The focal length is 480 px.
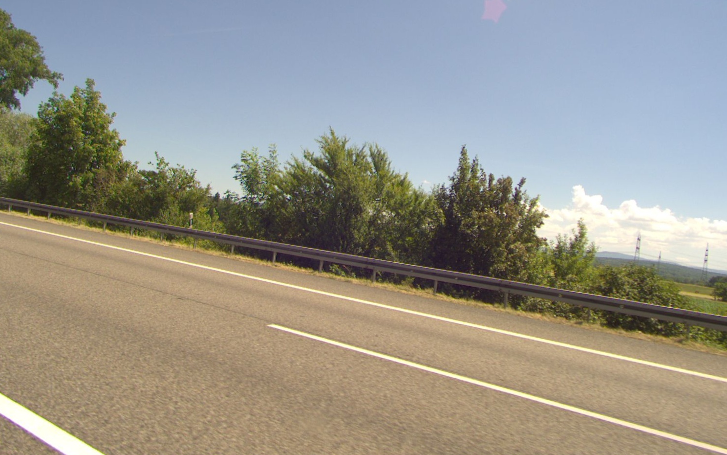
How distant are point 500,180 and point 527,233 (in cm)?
224

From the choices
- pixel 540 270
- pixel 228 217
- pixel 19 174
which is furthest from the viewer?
pixel 19 174

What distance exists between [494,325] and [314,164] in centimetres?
1249

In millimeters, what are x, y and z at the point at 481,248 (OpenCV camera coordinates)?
(3843, 648, 15709)

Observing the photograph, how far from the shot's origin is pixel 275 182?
63.4 ft

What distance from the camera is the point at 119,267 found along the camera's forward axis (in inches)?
430

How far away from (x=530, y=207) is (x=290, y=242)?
29.8ft

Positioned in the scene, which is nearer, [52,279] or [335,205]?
[52,279]

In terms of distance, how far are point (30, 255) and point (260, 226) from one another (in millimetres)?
9261

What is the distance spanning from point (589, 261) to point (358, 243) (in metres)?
7.88

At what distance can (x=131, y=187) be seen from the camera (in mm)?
24803

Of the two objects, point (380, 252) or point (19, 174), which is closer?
point (380, 252)

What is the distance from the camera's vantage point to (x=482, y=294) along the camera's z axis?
50.8 feet

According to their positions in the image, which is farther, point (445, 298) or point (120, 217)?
point (120, 217)

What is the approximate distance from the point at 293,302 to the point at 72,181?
2429 centimetres

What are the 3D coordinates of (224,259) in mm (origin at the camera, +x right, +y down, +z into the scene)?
(-4785, 1048, 16448)

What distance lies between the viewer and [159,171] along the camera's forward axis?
24.5m

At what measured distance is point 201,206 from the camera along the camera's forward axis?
24.8m

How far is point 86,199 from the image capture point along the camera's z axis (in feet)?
91.2

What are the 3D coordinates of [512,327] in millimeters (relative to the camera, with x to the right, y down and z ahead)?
(3070, 1974, 9966)

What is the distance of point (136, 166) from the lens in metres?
29.9

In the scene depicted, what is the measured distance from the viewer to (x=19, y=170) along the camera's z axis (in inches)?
1303

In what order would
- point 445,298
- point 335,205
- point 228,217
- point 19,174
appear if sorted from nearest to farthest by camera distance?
point 445,298 → point 335,205 → point 228,217 → point 19,174
